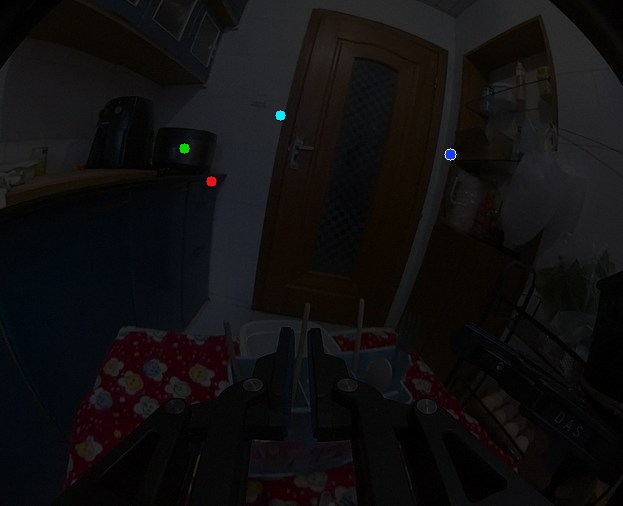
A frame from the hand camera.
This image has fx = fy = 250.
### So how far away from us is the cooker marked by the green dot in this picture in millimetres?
959 millimeters

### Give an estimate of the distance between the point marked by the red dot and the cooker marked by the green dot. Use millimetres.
245 millimeters

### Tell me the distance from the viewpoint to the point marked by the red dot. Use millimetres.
1171 millimeters

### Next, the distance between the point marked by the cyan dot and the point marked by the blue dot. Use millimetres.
962 millimeters

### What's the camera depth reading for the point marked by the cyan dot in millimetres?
1214 millimeters

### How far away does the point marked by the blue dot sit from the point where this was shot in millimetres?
1202 millimeters

